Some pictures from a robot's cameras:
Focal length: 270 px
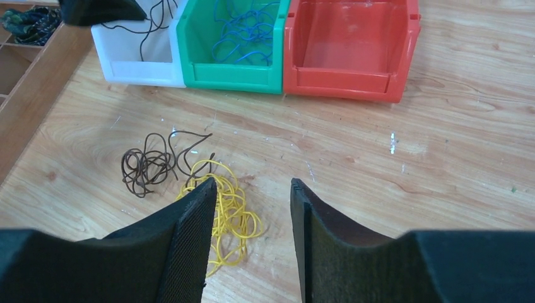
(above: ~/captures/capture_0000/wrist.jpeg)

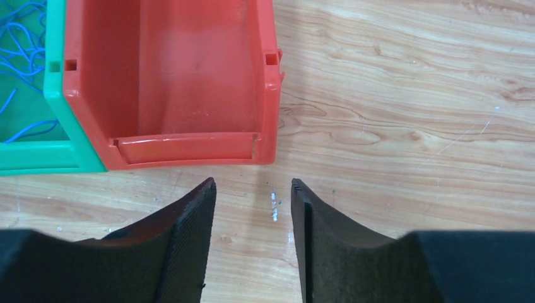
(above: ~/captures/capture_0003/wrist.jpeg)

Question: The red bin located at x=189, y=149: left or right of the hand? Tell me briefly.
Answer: Should be left.

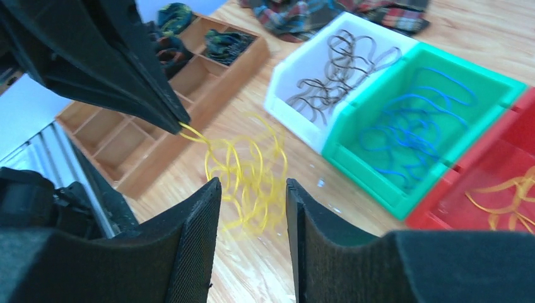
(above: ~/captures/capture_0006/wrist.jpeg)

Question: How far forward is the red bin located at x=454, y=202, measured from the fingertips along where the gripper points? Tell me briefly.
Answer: Around 7 cm to go.

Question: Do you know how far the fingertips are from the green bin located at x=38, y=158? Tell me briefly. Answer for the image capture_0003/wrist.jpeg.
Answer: The fingertips are 15 cm from the green bin located at x=38, y=158.

